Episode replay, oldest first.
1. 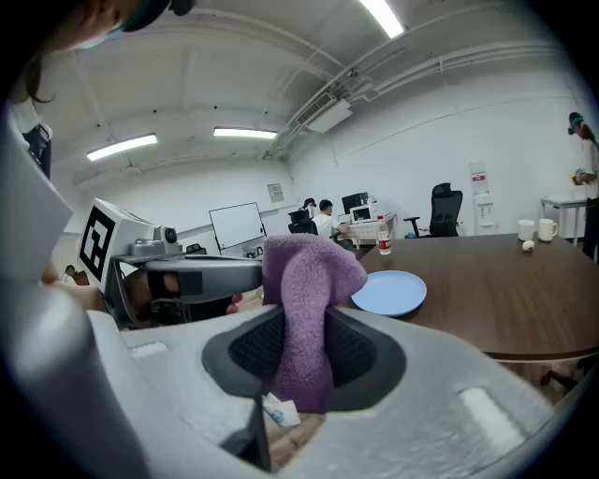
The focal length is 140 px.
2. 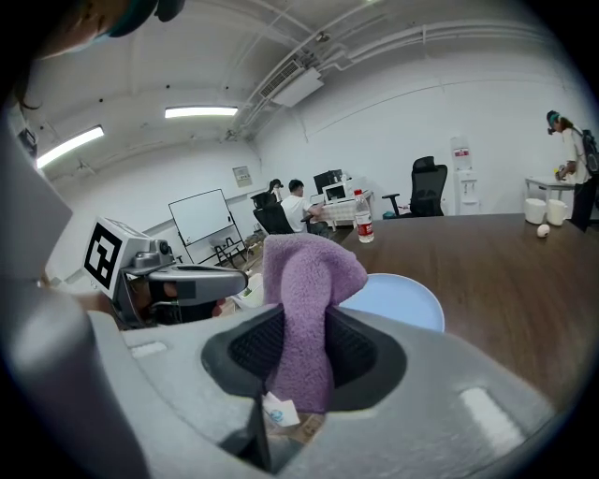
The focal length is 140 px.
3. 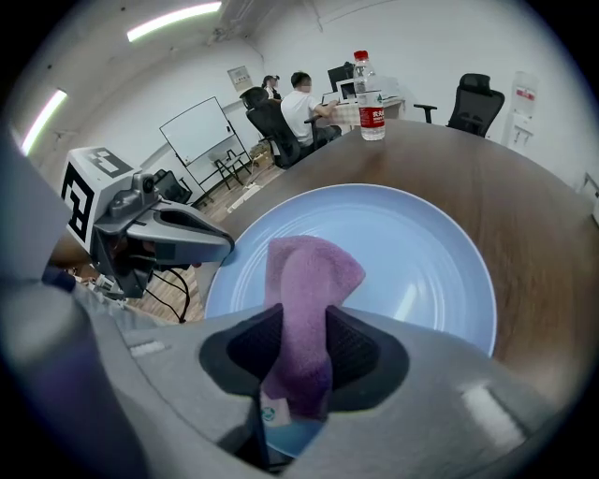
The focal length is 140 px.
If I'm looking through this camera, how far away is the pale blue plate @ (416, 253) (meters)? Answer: 0.12
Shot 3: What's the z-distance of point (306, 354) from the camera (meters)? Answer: 0.08
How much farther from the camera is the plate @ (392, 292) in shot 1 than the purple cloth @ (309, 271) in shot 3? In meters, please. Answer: 0.34
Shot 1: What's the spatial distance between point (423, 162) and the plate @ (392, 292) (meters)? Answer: 2.89
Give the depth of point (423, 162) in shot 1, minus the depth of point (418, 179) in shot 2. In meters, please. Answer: 0.49
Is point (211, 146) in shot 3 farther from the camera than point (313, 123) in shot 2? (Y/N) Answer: N
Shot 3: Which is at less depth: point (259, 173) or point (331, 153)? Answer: point (331, 153)
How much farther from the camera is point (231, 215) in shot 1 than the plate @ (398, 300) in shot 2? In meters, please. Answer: 2.99
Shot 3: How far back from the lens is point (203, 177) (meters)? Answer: 2.49
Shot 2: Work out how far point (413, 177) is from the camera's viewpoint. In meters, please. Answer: 1.55
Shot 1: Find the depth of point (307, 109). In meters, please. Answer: 2.34
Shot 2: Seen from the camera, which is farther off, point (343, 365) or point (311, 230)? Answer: point (311, 230)
